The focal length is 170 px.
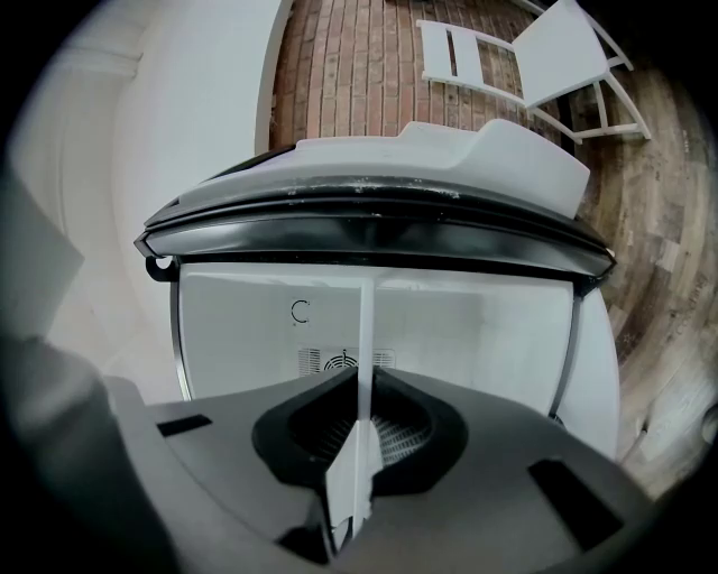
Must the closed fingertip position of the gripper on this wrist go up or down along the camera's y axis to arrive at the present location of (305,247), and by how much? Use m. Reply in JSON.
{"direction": "up", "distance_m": 0.075}

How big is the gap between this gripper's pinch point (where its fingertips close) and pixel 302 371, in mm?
284

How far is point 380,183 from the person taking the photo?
77mm

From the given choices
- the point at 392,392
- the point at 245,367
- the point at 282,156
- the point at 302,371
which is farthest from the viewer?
the point at 302,371

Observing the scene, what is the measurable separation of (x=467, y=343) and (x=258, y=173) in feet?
1.27

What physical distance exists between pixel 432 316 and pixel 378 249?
257 millimetres

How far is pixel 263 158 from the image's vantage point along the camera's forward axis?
228 mm

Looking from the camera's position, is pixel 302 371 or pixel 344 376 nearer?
pixel 344 376

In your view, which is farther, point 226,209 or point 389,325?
point 389,325

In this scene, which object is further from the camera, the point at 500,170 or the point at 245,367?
the point at 245,367

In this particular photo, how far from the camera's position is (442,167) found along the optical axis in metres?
0.09

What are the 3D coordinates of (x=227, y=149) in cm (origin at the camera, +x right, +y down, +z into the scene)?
(-49.8, -50.1, 42.5)

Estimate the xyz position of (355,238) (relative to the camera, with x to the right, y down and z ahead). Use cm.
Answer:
(-0.4, -2.9, 10.3)

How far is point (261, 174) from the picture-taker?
8.9cm

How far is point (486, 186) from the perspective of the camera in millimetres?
83

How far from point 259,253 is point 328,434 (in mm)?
134

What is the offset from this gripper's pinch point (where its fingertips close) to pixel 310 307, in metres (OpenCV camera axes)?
(-0.097, -0.008, 0.223)

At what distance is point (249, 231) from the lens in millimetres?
85

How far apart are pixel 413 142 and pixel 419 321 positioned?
36.9cm

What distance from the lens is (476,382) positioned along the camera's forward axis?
249 mm

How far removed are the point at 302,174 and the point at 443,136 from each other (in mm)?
355

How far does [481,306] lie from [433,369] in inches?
6.07

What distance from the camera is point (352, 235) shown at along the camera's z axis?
0.10 m

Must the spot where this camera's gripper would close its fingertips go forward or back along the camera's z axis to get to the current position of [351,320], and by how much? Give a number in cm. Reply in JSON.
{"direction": "forward", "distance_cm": 21.6}

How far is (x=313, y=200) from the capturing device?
7.7cm

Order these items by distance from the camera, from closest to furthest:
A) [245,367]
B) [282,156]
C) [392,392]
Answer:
[392,392]
[245,367]
[282,156]

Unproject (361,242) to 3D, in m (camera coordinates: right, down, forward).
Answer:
(0.000, -0.026, 0.104)
